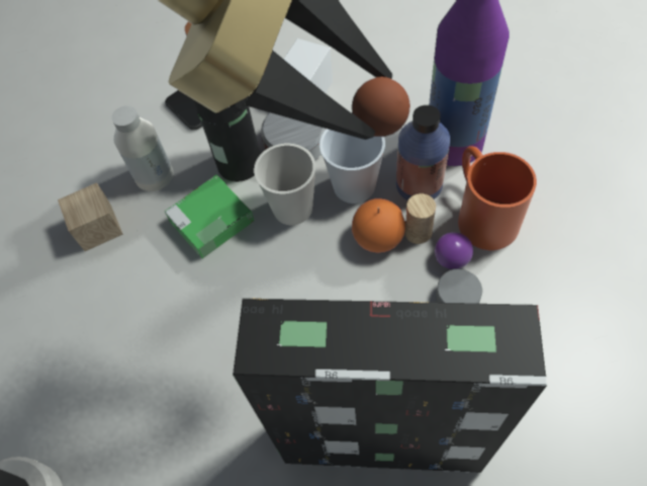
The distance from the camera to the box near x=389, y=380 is 412 millimeters.
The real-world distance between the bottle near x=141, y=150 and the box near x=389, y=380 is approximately 491 millimeters.
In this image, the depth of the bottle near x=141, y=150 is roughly 779 millimeters.
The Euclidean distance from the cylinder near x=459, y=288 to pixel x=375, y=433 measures 244 millimeters.
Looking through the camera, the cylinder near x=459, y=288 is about 727 millimeters away.
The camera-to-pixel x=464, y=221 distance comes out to 761 millimeters.
